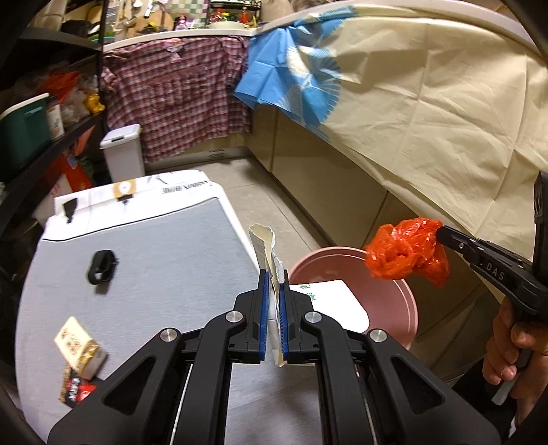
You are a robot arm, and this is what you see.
the surface at (305, 220) observed depth (centimeters)	90
straight-line distance the surface at (305, 220) to the surface at (200, 201) (centimeters)	58
the surface at (217, 49) depth (centimeters)	78
the surface at (200, 201) camera distance (centimeters)	40
lens-to-surface at (204, 395) distance (centimeters)	4
